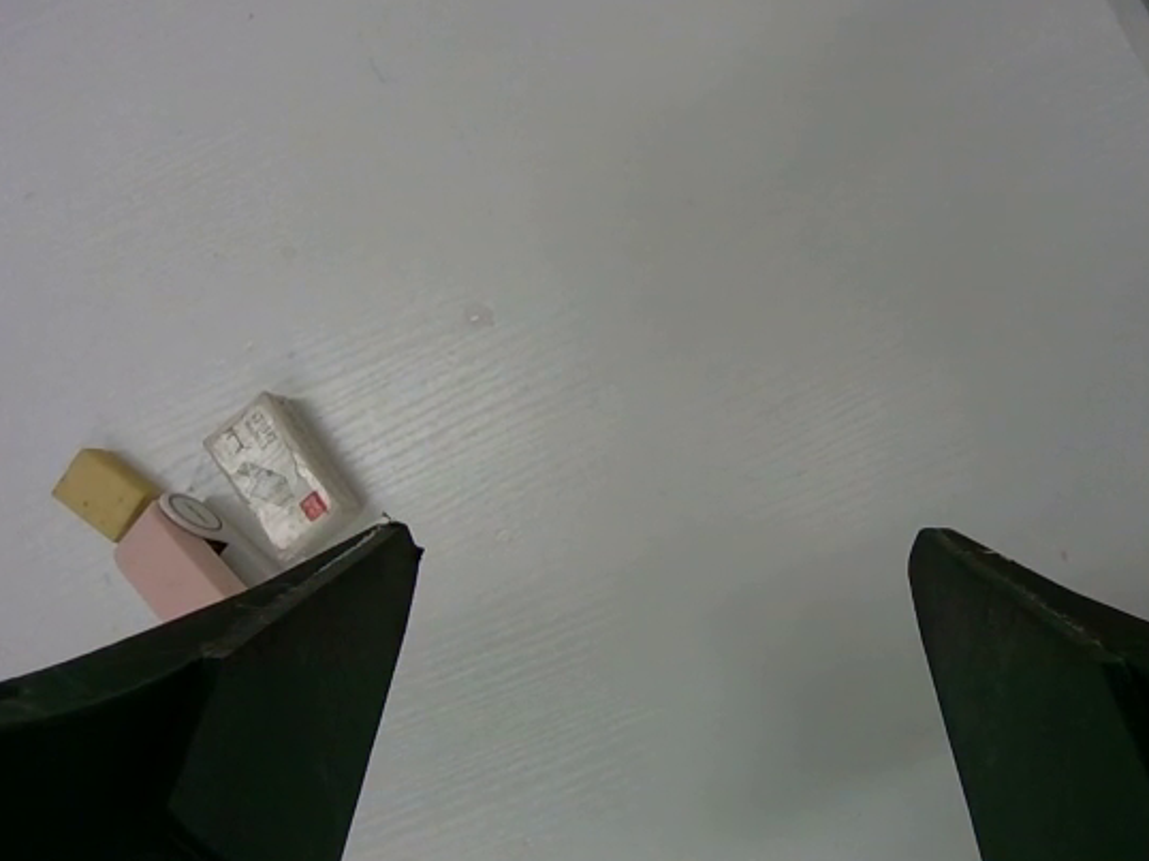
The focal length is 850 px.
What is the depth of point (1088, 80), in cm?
29.8
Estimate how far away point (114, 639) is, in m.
0.314
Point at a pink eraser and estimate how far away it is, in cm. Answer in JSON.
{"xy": [174, 569], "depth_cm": 27.9}
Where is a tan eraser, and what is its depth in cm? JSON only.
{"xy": [105, 494], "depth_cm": 30.7}
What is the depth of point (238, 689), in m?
0.090
